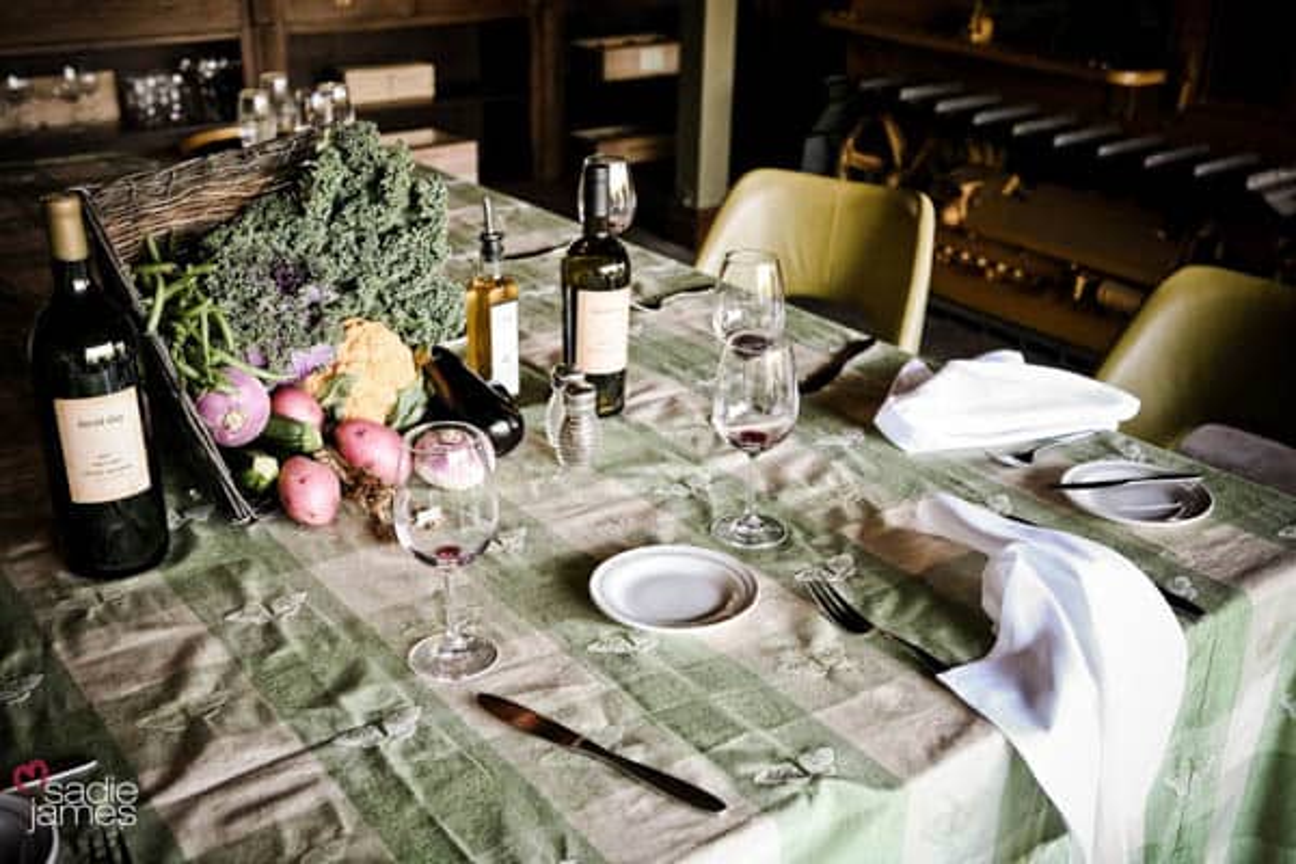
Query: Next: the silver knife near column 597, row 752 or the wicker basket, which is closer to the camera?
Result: The silver knife
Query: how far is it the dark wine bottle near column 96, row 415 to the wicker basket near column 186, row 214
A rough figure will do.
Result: 1 ft
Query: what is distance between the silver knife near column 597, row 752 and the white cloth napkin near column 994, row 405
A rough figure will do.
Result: 2 ft
